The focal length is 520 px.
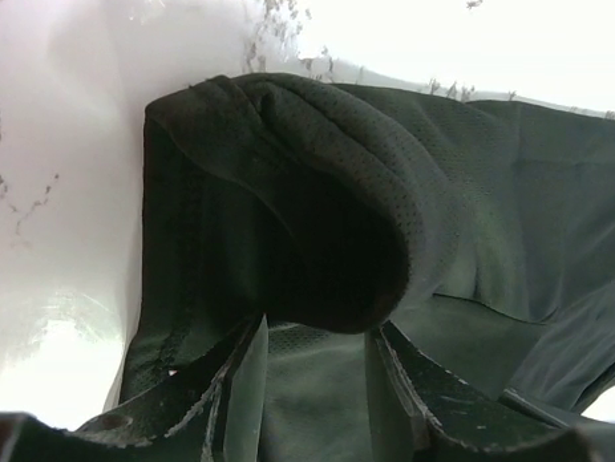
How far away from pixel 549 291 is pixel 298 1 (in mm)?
221

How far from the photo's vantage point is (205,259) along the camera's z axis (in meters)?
0.129

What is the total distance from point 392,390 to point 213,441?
3.3 centimetres

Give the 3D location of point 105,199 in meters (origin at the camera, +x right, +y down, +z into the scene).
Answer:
(-0.041, -0.006, 0.107)

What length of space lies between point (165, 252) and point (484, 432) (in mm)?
81

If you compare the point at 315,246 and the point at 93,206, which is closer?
the point at 93,206

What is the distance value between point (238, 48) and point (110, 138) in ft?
0.100

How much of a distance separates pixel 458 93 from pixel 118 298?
0.352ft

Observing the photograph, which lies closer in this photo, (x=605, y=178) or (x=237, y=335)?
(x=237, y=335)

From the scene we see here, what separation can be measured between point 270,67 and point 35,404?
0.324 ft

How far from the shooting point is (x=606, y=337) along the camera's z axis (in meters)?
0.423

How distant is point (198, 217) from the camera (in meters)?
0.121

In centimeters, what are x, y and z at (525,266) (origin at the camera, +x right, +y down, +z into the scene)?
(10.0, 1.6, 23.7)

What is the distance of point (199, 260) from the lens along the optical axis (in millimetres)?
128

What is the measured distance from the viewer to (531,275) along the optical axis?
0.813 ft

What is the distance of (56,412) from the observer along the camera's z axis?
133 mm

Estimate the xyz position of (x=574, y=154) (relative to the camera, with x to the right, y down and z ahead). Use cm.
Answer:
(10.8, -3.1, 20.9)

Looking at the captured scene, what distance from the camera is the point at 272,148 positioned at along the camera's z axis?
0.364 ft

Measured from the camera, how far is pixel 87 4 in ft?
0.283

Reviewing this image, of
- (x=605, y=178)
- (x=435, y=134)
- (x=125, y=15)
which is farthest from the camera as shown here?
(x=605, y=178)

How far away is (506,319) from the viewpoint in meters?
0.245

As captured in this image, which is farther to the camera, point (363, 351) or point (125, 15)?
point (363, 351)

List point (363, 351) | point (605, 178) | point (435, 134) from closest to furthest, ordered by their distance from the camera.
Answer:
point (435, 134) → point (363, 351) → point (605, 178)
